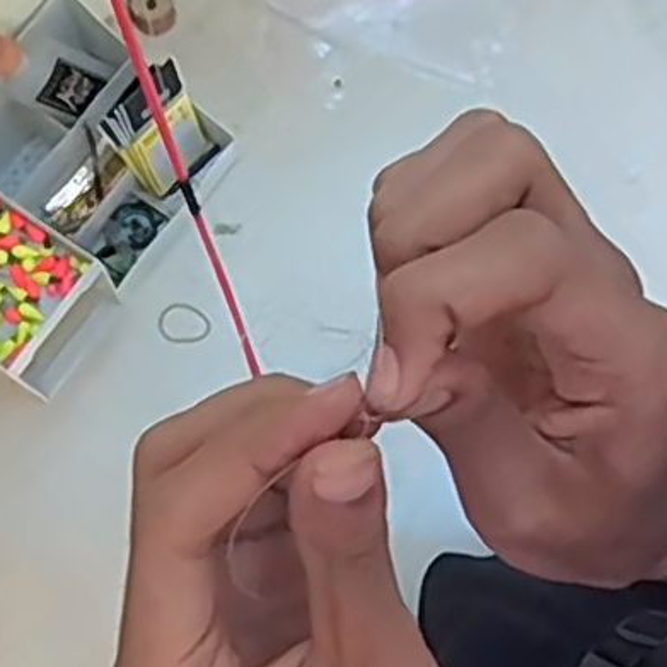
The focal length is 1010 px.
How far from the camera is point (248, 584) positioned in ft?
0.793

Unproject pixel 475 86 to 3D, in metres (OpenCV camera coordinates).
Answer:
(0.105, -0.185, 0.752)

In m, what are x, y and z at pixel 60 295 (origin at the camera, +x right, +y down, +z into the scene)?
(-0.172, -0.024, 0.624)

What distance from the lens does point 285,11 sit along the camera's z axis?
2.507 ft

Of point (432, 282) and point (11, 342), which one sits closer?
point (432, 282)

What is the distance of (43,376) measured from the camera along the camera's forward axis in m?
0.678

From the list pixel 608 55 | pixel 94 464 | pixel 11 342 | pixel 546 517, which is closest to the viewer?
pixel 546 517

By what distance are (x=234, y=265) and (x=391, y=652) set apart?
20.91 inches

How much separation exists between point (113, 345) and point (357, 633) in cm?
51.5

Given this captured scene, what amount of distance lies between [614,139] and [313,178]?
225 mm

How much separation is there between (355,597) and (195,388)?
0.511m

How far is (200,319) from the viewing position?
2.328ft

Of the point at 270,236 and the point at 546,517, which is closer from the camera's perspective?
the point at 546,517

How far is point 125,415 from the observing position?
0.692 m

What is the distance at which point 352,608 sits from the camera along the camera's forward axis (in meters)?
0.206

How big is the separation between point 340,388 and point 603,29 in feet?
2.115

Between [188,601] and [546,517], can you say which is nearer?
[188,601]

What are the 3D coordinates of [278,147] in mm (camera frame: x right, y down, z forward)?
(-41, -139, 743)

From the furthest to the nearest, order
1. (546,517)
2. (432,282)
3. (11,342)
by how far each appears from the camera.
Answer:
(11,342), (546,517), (432,282)

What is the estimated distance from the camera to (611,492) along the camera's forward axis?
9.23 inches

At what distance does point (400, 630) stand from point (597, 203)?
59.9cm

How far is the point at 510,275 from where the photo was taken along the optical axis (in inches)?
7.61

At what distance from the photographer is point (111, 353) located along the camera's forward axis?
2.278ft
